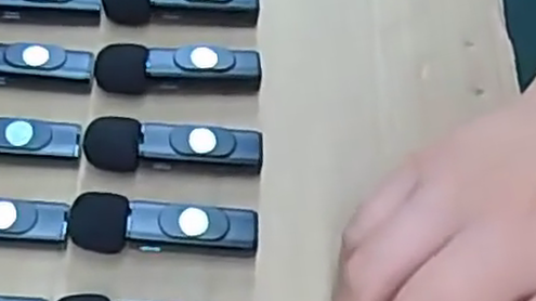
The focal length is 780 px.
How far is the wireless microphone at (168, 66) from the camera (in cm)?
30.7
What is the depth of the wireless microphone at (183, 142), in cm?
28.9
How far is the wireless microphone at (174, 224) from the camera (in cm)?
27.1
